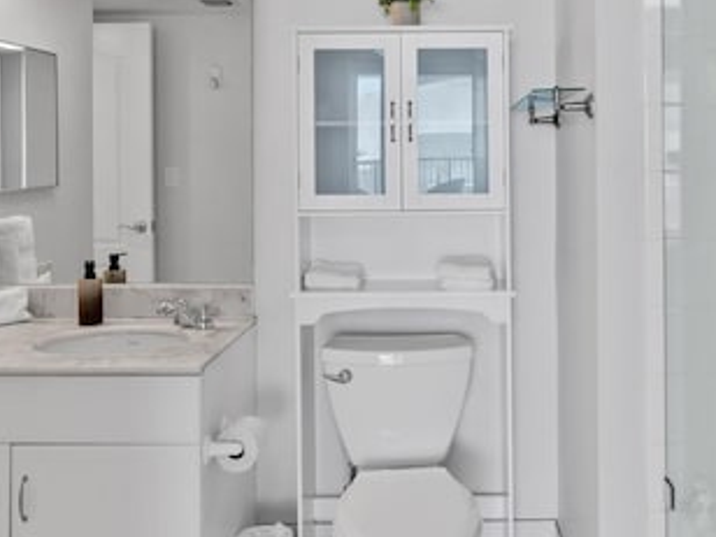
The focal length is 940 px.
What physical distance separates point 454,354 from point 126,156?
126 cm

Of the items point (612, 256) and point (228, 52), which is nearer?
point (612, 256)

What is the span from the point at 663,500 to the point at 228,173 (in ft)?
5.45

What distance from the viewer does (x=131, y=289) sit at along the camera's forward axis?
3.17m

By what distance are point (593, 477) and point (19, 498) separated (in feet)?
4.83

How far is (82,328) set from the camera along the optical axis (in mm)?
3042

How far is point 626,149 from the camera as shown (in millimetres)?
2309

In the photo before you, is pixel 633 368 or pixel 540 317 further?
pixel 540 317

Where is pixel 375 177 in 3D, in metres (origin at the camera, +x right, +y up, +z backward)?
(0.05, 0.29, -2.95)

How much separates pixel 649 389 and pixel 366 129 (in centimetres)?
117

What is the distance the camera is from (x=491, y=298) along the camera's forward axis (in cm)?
292

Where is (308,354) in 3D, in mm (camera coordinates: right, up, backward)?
(-170, -288, -3251)

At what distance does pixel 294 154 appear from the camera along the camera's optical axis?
3.08 metres

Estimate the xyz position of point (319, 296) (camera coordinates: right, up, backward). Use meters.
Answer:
(-0.12, -0.08, -2.94)

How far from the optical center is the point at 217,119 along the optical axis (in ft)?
10.2

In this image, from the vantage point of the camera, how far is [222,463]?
2581mm

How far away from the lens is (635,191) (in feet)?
7.61

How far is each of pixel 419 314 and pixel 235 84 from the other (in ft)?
3.24

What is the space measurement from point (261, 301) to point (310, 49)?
0.86 metres

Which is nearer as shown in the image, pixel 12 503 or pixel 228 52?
pixel 12 503

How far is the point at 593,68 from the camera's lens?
7.63 feet
